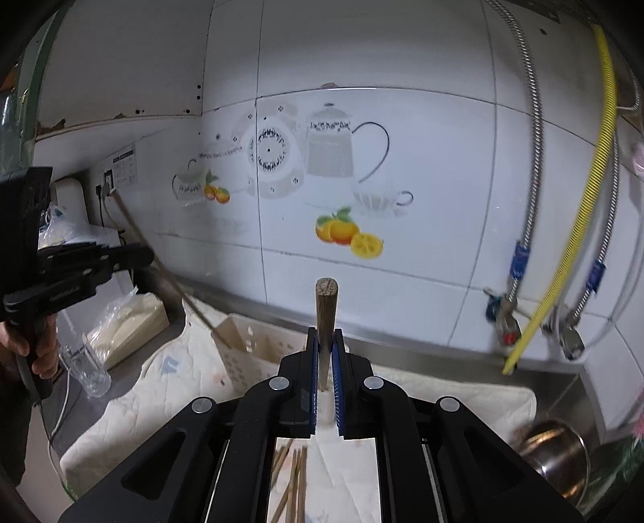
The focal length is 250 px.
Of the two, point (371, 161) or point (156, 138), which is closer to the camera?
point (371, 161)

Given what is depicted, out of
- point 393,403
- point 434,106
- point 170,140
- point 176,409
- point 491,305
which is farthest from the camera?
point 170,140

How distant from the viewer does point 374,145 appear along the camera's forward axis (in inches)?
10.81

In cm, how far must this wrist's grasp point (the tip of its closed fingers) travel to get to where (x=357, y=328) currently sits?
28.5

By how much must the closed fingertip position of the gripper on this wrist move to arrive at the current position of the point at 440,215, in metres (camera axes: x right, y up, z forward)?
(0.150, 0.110, 0.152)

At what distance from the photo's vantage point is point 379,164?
0.932 ft

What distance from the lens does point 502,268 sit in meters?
0.27

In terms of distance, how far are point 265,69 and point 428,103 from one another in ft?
0.78

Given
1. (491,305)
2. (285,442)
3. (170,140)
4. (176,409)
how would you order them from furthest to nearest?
(170,140), (176,409), (285,442), (491,305)

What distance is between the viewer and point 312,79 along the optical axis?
259mm

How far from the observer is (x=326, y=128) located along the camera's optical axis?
28.6 cm

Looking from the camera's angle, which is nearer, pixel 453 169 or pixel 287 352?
pixel 453 169

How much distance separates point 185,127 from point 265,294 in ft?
1.21

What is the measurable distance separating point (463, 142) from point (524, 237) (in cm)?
13.4

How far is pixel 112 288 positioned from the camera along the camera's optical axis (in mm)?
482

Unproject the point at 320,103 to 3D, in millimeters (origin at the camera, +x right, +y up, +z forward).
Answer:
(-1, 225, 272)

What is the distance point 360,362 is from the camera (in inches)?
3.72

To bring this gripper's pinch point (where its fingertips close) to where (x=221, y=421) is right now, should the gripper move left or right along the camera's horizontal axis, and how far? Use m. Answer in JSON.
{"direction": "left", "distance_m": 0.033}

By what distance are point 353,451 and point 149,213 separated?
0.68 m

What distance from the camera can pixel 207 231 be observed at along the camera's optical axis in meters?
0.45

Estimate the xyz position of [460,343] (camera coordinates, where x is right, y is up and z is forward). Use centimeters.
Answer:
(22.4, -11.3, 34.3)

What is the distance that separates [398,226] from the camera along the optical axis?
0.31m

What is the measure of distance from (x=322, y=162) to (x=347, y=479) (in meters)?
0.45

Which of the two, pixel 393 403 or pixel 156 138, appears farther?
pixel 156 138

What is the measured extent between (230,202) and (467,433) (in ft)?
1.42

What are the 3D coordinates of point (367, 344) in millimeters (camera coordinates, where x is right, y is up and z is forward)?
(74, -113, 379)

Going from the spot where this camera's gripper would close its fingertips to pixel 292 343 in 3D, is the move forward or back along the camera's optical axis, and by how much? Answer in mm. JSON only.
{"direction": "forward", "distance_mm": 223}
